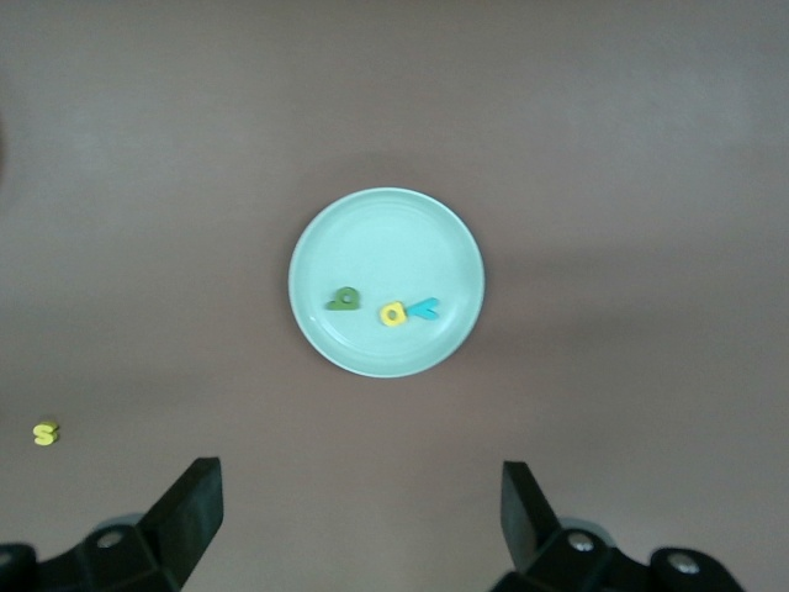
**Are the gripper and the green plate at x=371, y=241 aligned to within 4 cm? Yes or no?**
No.

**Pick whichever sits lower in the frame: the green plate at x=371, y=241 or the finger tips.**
The finger tips.

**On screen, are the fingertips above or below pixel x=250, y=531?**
Above.

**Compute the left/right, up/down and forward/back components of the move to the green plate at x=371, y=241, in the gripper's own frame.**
Left 1.3 cm; up 7.9 cm; forward 34.6 cm.

